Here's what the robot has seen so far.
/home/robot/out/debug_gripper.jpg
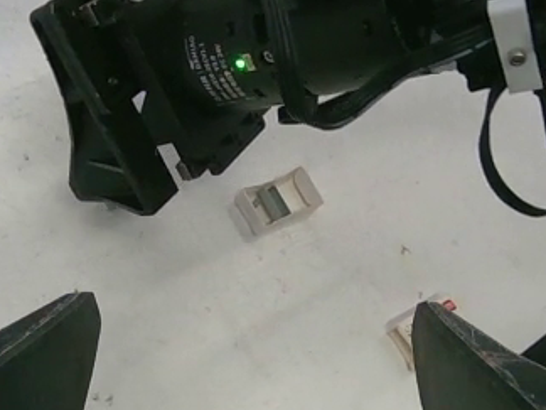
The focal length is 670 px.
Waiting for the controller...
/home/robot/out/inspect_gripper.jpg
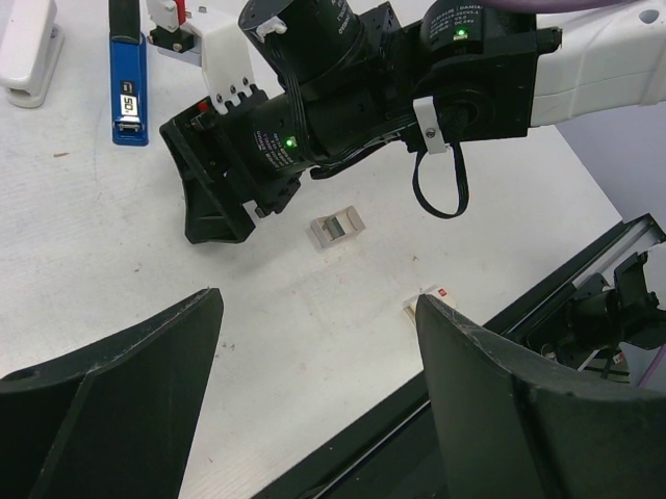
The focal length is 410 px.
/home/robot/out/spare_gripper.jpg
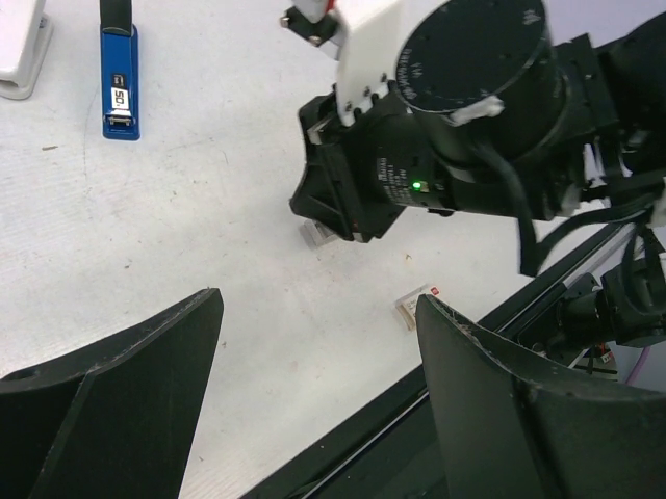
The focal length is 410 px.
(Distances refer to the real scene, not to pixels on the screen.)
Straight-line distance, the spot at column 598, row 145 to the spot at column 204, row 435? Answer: 13.0 inches
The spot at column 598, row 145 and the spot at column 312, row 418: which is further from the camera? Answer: The spot at column 312, row 418
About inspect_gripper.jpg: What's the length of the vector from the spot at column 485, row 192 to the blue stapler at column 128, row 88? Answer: 17.7 inches
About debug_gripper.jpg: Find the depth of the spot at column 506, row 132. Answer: 22.4 inches
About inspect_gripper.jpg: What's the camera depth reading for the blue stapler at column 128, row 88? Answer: 14.9 inches
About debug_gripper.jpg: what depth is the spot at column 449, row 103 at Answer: 21.9 inches
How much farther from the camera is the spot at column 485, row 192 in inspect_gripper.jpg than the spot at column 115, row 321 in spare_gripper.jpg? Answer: 9.1 inches
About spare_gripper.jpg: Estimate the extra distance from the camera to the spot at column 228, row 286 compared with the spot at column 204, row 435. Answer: 2.1 inches
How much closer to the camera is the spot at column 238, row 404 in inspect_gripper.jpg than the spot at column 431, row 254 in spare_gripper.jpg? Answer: 5.6 inches
